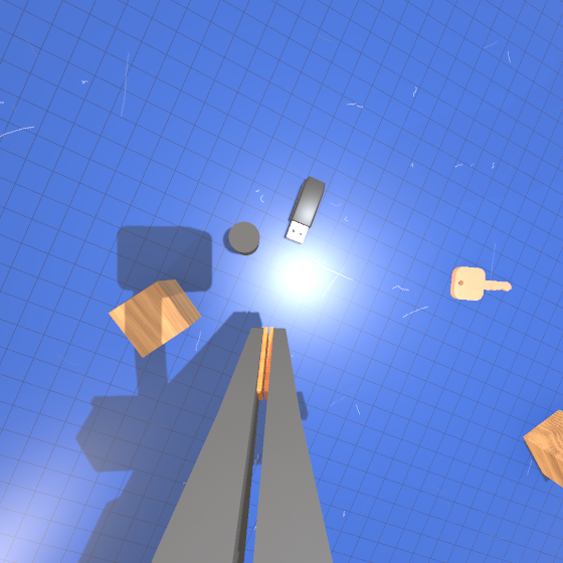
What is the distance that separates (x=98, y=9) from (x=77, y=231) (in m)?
0.138

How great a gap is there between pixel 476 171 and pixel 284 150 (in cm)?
14.7

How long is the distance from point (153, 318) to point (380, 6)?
0.257 metres

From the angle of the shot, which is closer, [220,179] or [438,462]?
[220,179]

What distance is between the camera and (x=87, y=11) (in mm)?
145

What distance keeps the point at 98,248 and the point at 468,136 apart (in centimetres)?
27.5

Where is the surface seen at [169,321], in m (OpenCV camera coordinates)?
(-0.062, 0.022, 0.129)

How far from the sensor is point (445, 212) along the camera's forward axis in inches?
6.99

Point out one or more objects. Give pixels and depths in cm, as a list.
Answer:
- key [473, 284]: 17.9 cm
- USB stick [305, 209]: 15.8 cm
- cube [155, 316]: 12.8 cm
- cap [244, 238]: 13.8 cm

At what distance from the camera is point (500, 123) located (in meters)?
0.180

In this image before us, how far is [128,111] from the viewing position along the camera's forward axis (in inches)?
5.90

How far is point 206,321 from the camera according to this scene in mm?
161

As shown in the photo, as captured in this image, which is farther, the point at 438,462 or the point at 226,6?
the point at 438,462

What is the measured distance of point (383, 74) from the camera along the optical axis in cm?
16.8

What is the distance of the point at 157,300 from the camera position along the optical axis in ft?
0.420

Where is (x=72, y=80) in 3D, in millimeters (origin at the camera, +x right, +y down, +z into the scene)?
(-129, -124, 146)

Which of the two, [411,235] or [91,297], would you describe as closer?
[91,297]

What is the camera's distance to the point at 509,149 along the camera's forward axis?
0.181m
